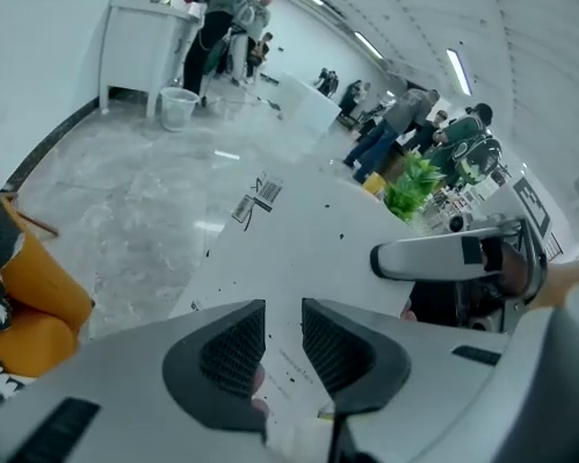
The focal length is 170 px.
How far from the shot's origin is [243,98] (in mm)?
2225

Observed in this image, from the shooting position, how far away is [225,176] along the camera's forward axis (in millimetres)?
1058

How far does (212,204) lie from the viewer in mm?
885

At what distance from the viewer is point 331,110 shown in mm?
2817

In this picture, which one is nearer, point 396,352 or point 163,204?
point 396,352

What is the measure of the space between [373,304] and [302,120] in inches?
132.79

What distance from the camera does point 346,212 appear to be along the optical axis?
13.5 centimetres

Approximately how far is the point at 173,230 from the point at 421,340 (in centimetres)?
84.9

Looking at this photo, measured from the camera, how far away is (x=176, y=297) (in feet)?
1.860

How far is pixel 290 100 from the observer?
108.86 inches

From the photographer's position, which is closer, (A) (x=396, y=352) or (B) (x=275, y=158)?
(A) (x=396, y=352)

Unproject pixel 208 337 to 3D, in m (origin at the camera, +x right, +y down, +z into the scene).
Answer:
(-0.034, 0.046, 0.067)

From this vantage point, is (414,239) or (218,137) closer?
(414,239)

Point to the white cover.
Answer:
(297,250)

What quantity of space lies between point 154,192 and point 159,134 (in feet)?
1.879

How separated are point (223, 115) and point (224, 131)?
394 millimetres

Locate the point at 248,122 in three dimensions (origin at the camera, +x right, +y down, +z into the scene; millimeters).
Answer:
(-463, -1238, 1752)

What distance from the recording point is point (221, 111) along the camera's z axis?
157.5cm
